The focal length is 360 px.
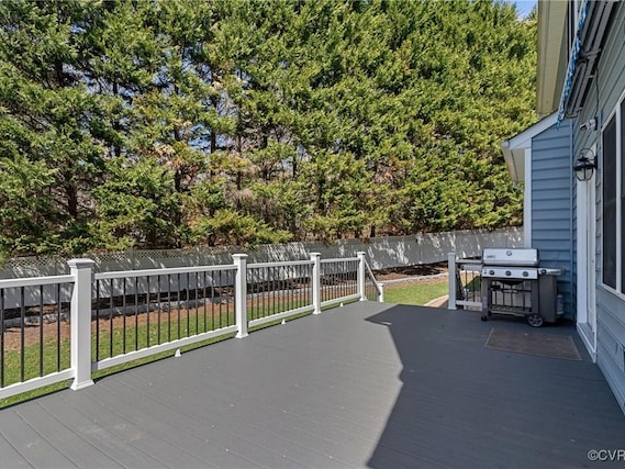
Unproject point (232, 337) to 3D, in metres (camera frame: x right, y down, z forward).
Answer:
(-0.95, 1.23, 4.31)

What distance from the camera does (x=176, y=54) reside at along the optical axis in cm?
782

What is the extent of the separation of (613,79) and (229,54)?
7630 millimetres

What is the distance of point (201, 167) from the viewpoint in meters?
8.03

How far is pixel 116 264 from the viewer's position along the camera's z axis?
23.6ft

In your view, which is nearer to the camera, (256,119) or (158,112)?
(158,112)

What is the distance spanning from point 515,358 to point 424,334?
1.09m

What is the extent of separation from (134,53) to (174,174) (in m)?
2.51

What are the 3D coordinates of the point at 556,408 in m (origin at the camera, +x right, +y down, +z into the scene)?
(1.64, 1.17, 2.49)

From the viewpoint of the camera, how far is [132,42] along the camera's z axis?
709 cm

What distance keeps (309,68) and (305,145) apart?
77.6 inches

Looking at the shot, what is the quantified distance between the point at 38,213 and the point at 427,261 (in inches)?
483

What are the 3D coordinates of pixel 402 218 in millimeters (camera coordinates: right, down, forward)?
(3066, -563, 12478)

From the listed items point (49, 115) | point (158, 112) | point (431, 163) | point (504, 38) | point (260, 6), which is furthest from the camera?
point (504, 38)

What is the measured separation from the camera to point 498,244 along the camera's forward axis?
16.2 m

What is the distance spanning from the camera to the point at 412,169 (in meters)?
12.0

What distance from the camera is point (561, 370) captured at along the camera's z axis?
321cm

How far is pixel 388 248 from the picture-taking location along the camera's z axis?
12908mm

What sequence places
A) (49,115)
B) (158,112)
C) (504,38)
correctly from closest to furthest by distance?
1. (49,115)
2. (158,112)
3. (504,38)

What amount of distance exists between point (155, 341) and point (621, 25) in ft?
18.7

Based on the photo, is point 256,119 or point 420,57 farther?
point 420,57

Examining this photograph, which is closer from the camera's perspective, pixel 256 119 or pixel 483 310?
pixel 483 310

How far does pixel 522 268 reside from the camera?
188 inches
